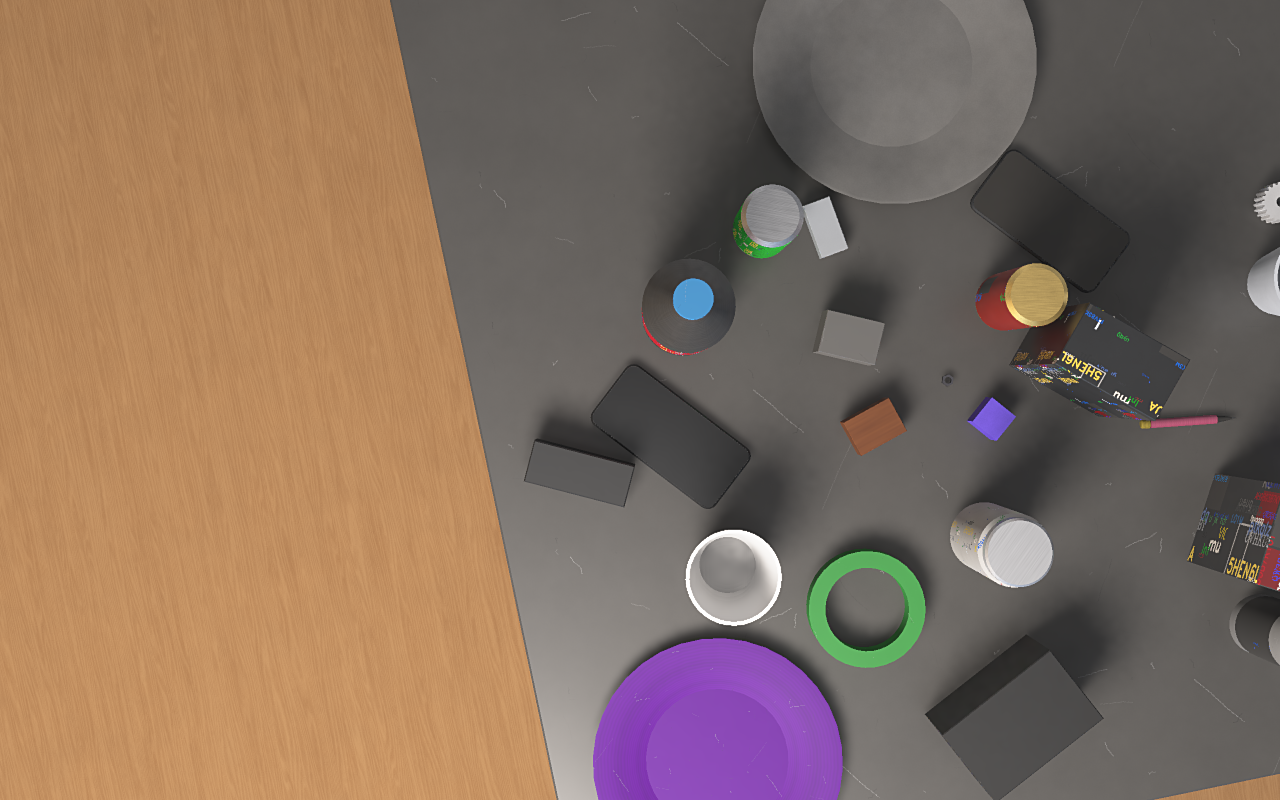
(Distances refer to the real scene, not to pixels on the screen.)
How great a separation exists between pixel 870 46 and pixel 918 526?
0.443 m

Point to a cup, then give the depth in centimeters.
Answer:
(733,577), 154.7 centimeters

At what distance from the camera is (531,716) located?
2.397 meters

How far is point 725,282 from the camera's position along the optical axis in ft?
4.441

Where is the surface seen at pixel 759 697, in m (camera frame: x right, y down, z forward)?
(0.110, 0.273, 1.546)

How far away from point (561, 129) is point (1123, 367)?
54.5 centimetres

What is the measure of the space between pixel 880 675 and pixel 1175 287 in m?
0.449

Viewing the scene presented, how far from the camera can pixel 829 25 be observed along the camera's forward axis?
1540 mm

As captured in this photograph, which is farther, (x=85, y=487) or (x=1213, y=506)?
(x=85, y=487)

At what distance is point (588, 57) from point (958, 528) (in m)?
0.545

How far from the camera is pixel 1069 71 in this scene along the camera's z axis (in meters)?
1.545

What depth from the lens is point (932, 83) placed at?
154.1 cm

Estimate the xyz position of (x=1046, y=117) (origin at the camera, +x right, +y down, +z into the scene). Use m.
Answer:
(0.373, -0.260, 1.546)

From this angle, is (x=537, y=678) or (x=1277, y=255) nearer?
(x=1277, y=255)

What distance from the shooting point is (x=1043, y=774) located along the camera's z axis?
1.553m

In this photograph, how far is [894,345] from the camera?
154.8 cm

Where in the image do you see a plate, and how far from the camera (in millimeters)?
(894, 90), 1541 millimeters

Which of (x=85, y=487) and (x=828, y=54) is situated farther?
(x=85, y=487)

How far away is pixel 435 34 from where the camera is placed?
154.5 cm
